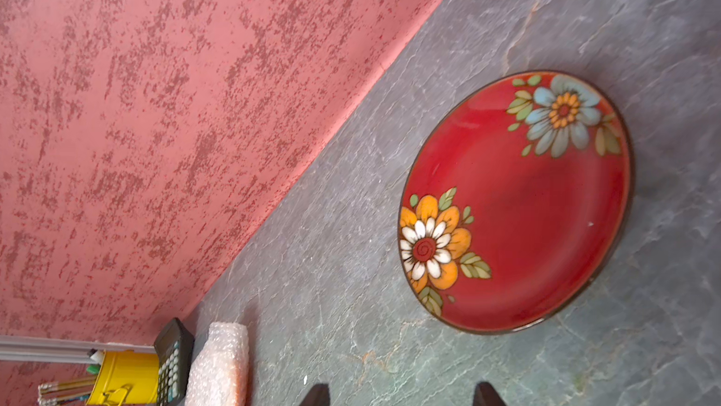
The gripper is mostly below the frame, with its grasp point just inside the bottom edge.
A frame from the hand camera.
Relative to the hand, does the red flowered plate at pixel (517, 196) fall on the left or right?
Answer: Right
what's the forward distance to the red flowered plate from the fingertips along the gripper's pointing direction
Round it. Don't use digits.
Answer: Twelve centimetres
